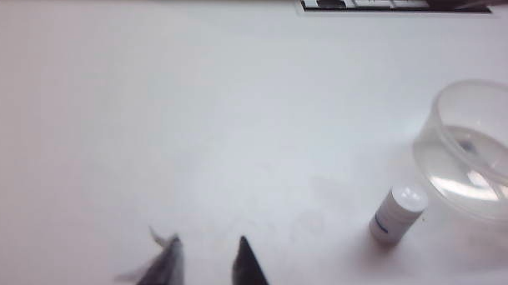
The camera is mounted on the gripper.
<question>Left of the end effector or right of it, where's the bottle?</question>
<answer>right</answer>
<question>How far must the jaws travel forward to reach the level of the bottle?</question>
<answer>about 18.3 centimeters</answer>
